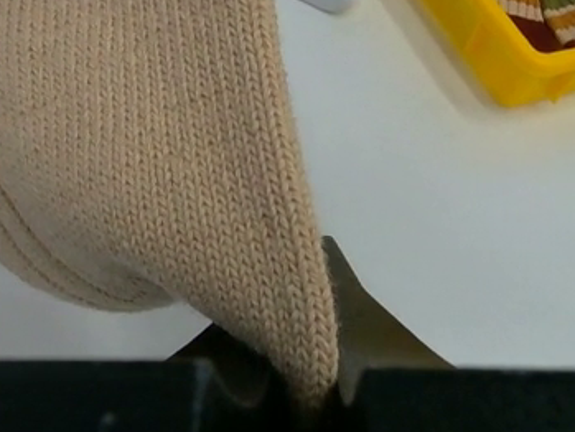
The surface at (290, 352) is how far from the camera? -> 3.2 in
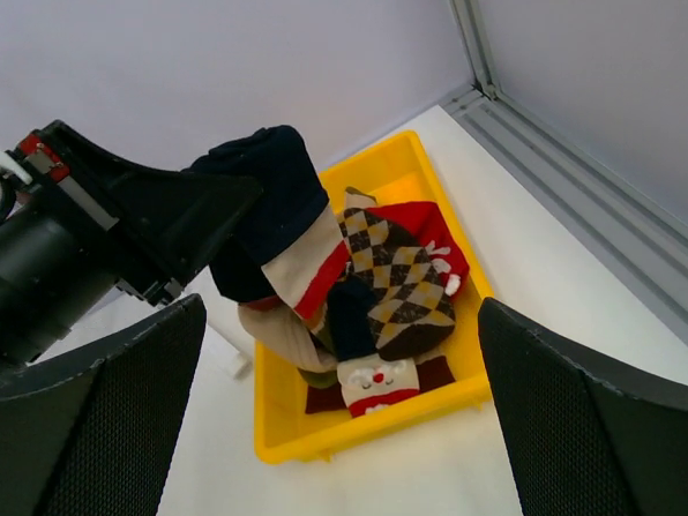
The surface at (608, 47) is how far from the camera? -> 16.6 in
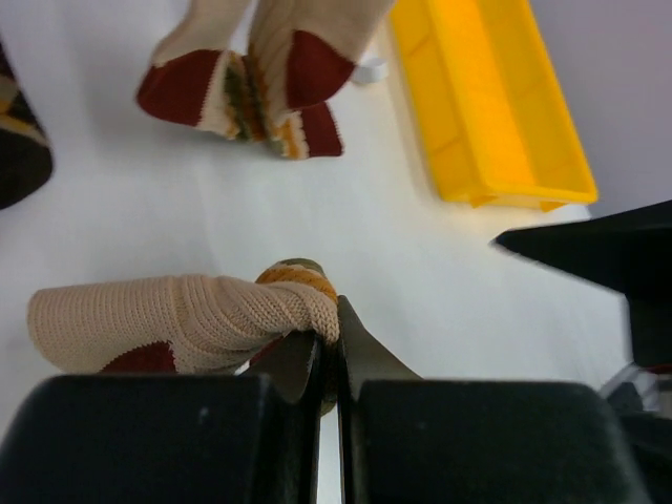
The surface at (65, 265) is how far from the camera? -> 9.0 in
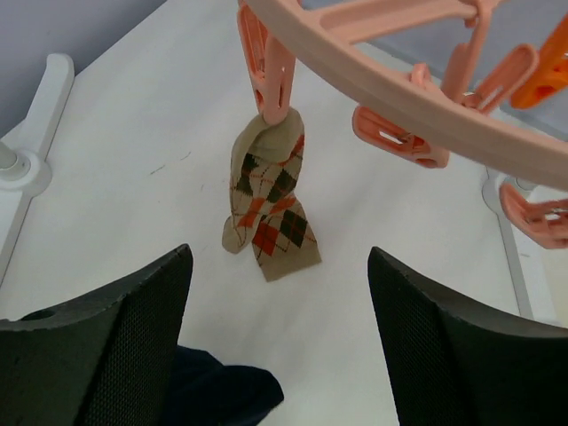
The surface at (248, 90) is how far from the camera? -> 20.0 in
